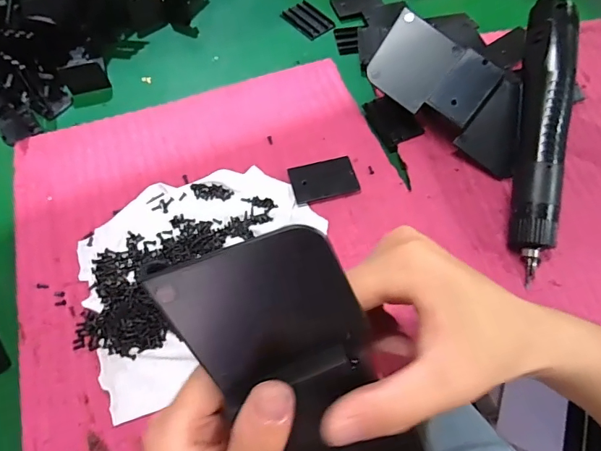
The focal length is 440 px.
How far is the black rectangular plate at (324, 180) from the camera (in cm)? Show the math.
Opposite edges: (292, 188), (355, 173)
Real size ≈ 5.6 cm
Apparent size = √((355 - 292)² + (188 - 173)²) = 65 px
Distance from the camera = focal length · real size / apparent size = 440 · 5.6 / 65 = 37.9 cm
